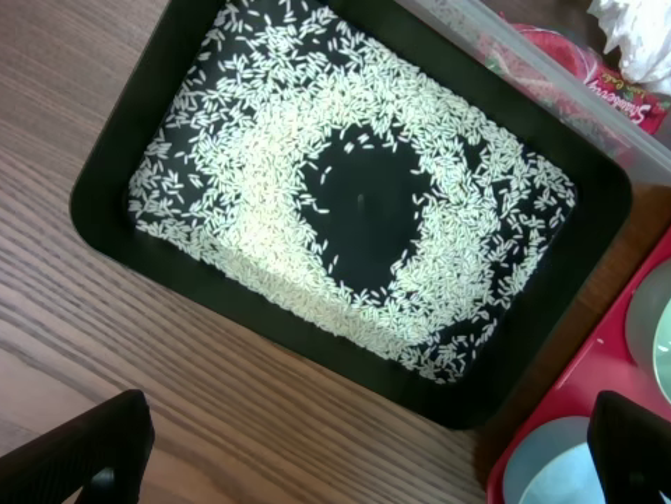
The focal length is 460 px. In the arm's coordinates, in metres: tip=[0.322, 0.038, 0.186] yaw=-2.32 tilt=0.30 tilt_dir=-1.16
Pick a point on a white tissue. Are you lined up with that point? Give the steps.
White tissue: pixel (645, 25)
Going straight down, the gripper lands at: (334, 251)
Offset right in the image ≈ 0.170 m
Offset up in the image ≈ 0.131 m
Image right, in the arm's axes = (cos(yaw), sin(yaw)) = (cos(-2.32), sin(-2.32)) = (-0.681, -0.732)
Image up, in the arm's axes = (-sin(yaw), cos(yaw)) = (0.732, -0.681)
Move = offset right × image right + offset up × image up = 0.170 × (-0.681, -0.732) + 0.131 × (0.732, -0.681) = (-0.020, -0.214) m
Target = tip + move = (0.322, 0.038) + (-0.020, -0.214) = (0.302, -0.176) m
Distance to move = √((-0.020)² + (-0.214)²) = 0.215 m
Lined up (within 0.02 m)? 0.215 ≥ 0.02, so no
